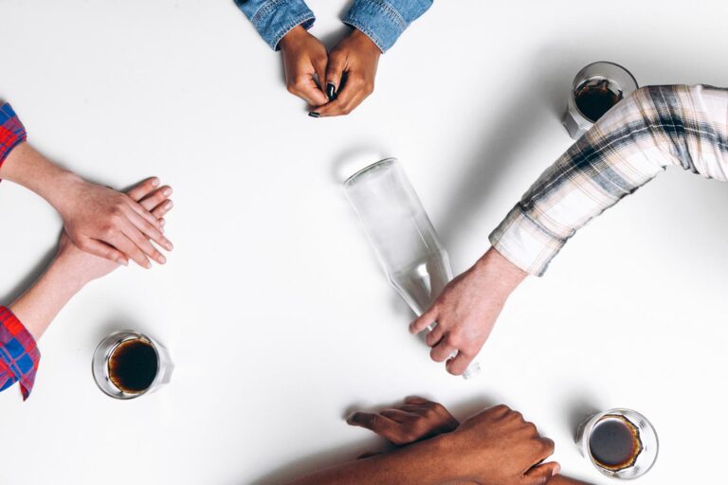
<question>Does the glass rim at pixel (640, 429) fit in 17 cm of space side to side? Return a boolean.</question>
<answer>true</answer>
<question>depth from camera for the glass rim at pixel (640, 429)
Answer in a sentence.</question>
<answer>It's 84.4 cm away.</answer>
